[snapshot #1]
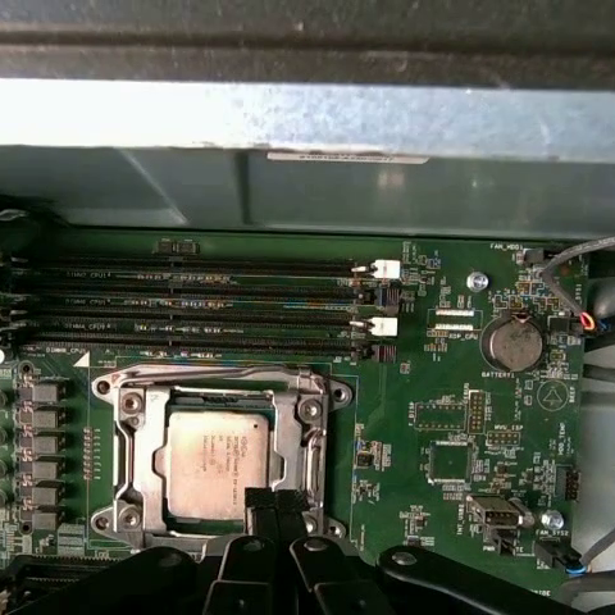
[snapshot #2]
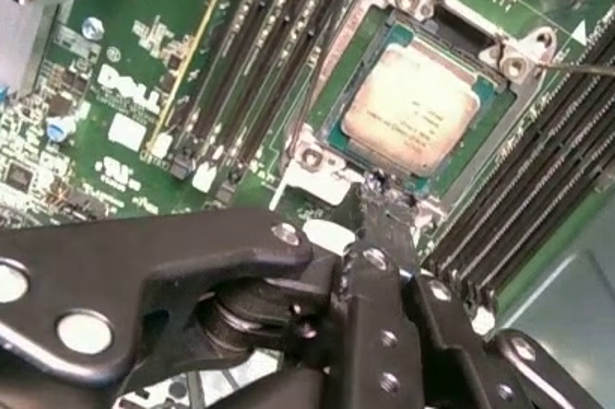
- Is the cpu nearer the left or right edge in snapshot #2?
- Right.
